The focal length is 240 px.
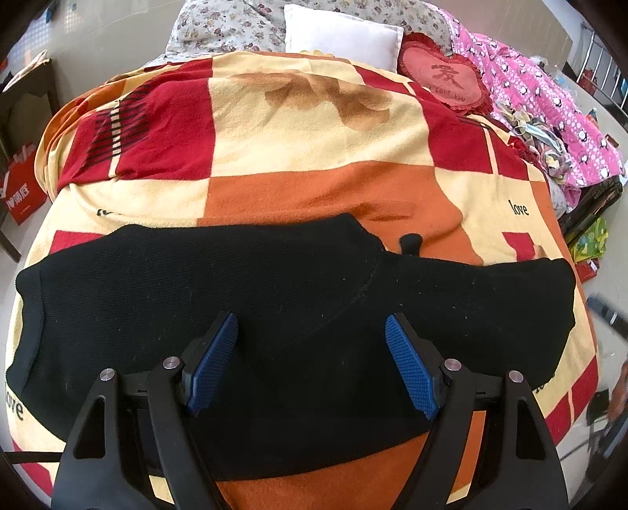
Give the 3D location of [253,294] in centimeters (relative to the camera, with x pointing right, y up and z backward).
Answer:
(-3.1, -2.0, -12.5)

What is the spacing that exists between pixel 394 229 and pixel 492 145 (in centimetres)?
26.8

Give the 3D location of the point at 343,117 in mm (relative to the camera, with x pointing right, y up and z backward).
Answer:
(36, 152, -233)

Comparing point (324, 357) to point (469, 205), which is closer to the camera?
point (324, 357)

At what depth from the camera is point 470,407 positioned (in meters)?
0.050

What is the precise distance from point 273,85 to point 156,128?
14.0 cm

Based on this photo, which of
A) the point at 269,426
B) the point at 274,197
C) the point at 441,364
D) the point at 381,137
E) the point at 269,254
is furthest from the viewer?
the point at 381,137

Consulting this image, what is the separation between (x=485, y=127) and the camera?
0.871 feet

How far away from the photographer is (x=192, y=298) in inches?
4.65

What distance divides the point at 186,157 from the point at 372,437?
10.92 inches

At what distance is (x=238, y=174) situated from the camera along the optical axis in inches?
8.12

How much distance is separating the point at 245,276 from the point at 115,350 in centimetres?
9.0

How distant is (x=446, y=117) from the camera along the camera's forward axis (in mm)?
249

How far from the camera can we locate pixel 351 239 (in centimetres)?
15.5

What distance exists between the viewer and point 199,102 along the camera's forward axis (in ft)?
0.670

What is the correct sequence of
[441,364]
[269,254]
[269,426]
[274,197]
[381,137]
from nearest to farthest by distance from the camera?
[441,364] < [269,426] < [269,254] < [274,197] < [381,137]

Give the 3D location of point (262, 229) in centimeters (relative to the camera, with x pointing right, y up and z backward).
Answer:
(-3.0, 1.7, -14.9)

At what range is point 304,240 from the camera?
146 millimetres

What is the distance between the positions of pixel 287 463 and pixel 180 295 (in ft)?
0.359

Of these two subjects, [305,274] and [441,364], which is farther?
[305,274]

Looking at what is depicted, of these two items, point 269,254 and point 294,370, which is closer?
point 294,370

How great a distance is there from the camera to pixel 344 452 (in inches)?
3.99

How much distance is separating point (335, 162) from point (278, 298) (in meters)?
0.159
